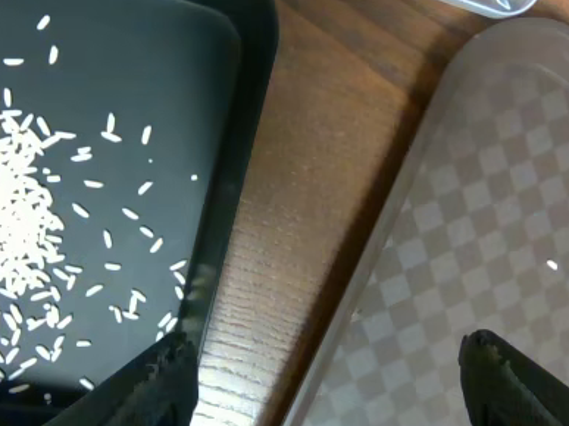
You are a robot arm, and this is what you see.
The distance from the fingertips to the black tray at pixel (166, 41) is 0.135 m.
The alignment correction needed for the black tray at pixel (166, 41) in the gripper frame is 0.059 m to the left and 0.042 m up.
